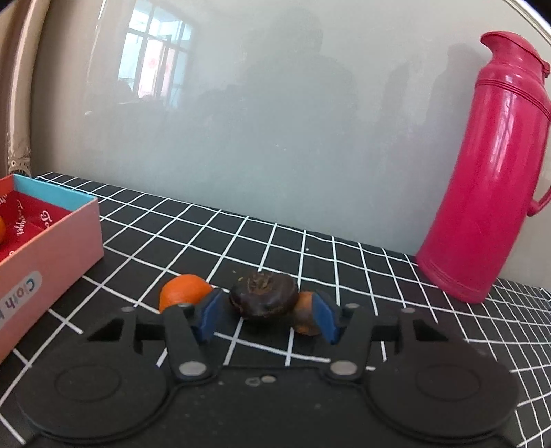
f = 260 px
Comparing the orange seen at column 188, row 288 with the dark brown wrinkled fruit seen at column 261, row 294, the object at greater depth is the dark brown wrinkled fruit.
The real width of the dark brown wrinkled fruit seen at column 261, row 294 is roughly 49 mm.
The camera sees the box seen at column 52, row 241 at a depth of 128 mm.
